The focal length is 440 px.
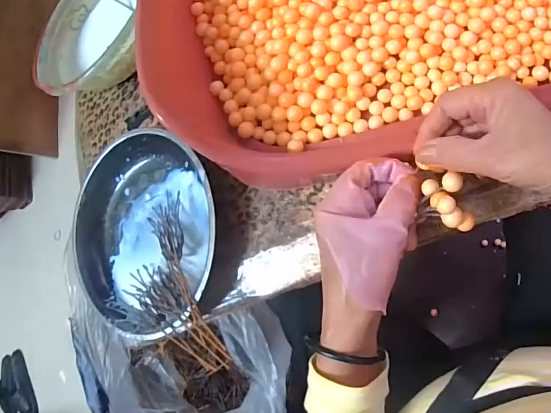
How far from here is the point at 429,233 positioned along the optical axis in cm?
33.8

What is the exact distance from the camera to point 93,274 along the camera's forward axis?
460 mm

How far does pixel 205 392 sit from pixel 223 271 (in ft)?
1.854

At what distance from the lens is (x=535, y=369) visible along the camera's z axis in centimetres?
27.7

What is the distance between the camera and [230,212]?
42.1 centimetres

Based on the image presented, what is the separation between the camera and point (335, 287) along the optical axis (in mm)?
293

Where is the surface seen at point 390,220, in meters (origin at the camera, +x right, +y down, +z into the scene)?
(0.078, 0.009, 0.290)

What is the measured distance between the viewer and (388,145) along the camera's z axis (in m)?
0.348

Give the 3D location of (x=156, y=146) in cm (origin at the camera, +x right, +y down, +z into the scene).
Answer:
(-12.9, -6.6, 45.2)

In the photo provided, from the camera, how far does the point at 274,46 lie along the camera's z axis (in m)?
0.382

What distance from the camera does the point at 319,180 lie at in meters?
0.385

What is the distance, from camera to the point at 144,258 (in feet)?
1.522

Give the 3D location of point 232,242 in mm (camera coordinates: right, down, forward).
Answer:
(-41, 33, 418)
